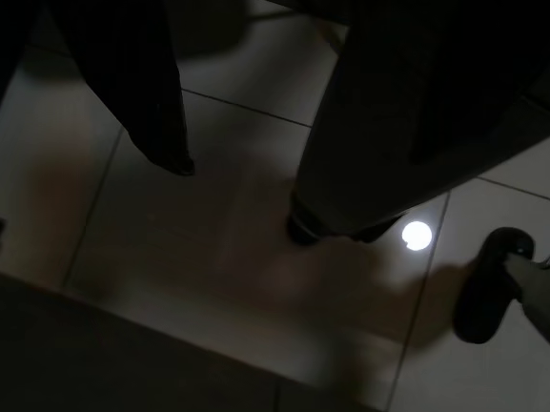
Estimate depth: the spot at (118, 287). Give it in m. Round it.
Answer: 0.60 m
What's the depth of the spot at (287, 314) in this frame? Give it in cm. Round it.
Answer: 58 cm
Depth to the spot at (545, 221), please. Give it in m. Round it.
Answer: 0.59 m
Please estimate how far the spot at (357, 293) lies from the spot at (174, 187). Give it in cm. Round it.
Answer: 34 cm
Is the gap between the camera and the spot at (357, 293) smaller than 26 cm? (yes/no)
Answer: No
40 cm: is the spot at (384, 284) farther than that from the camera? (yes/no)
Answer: Yes
